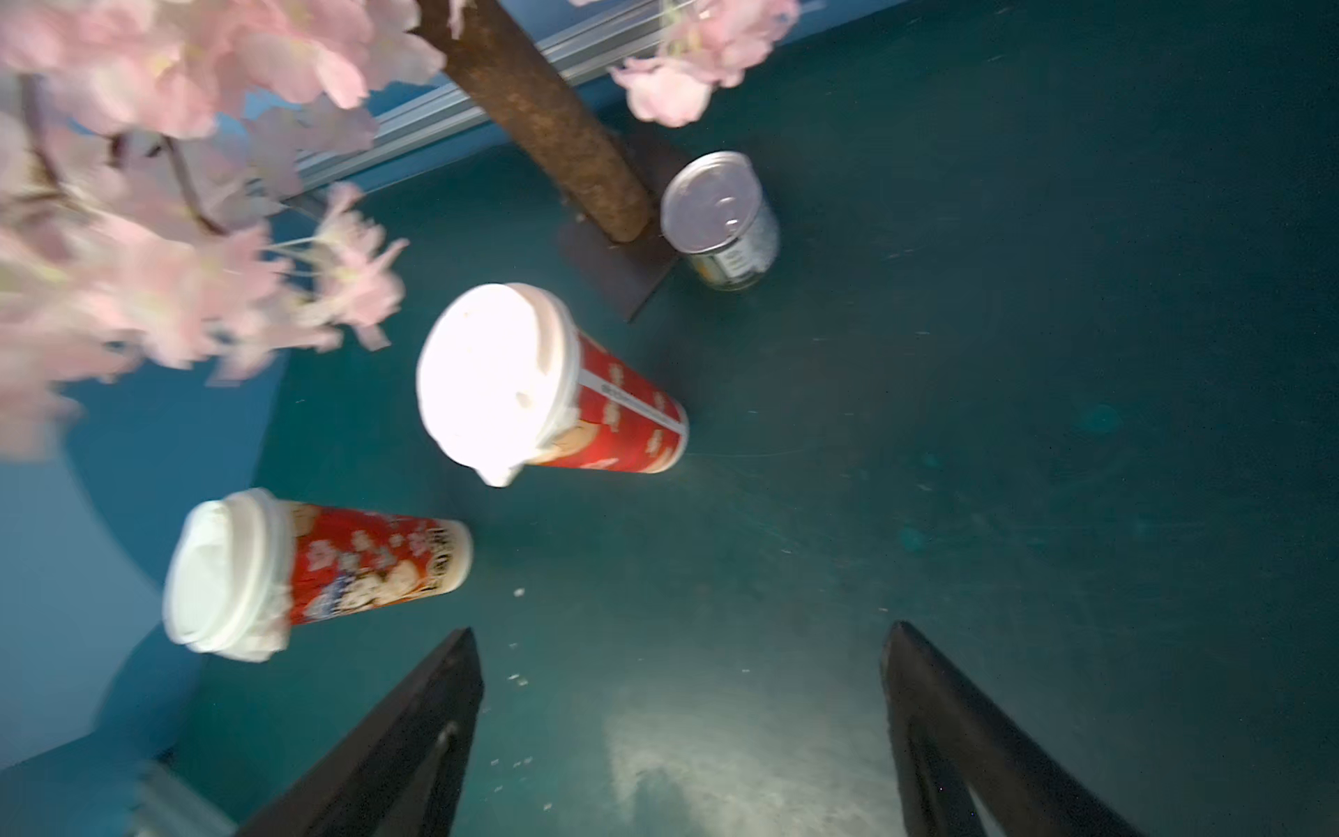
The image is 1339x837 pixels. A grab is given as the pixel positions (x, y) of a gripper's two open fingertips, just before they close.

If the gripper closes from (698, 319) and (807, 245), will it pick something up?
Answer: No

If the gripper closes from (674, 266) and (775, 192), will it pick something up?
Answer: Yes

